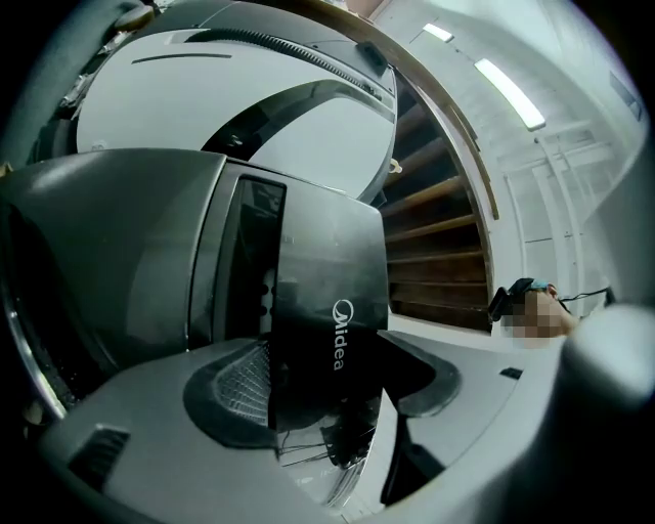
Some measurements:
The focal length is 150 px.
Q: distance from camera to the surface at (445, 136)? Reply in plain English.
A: The camera sees the surface at (445, 136) at a depth of 68.5 centimetres.
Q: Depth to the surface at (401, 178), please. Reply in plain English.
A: Measured from the camera, the surface at (401, 178) is 119.9 centimetres away.
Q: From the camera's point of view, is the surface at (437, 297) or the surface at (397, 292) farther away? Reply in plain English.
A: Comparing how far the surface at (397, 292) and the surface at (437, 297) are from the camera, the farther is the surface at (397, 292).
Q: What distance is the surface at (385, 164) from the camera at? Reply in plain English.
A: The range from the camera to the surface at (385, 164) is 35.5 centimetres.
